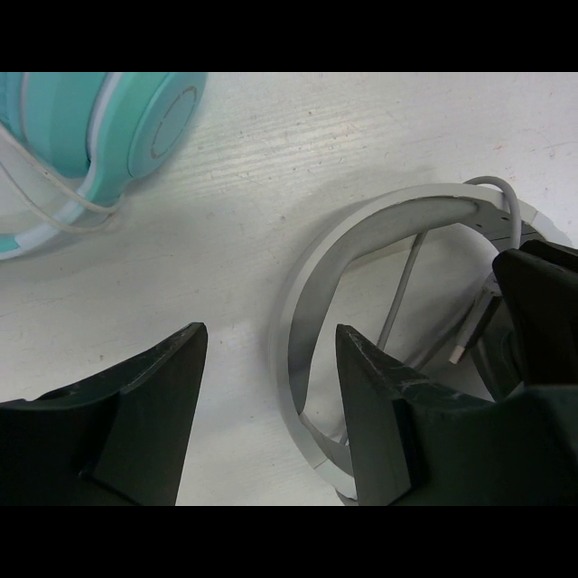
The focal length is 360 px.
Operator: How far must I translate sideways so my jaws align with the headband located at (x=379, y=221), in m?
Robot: right by 0.053 m
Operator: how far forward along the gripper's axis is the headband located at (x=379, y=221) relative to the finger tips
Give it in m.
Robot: about 0.055 m
